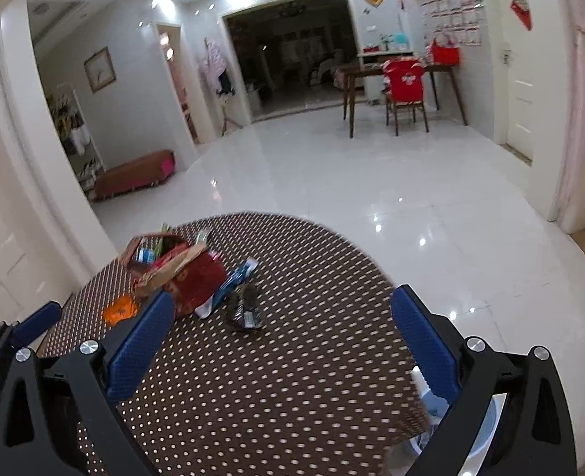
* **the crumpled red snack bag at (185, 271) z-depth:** 0.32 m
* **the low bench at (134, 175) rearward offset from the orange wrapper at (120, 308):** 2.53 m
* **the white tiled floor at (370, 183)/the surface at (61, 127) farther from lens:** The surface at (61, 127)
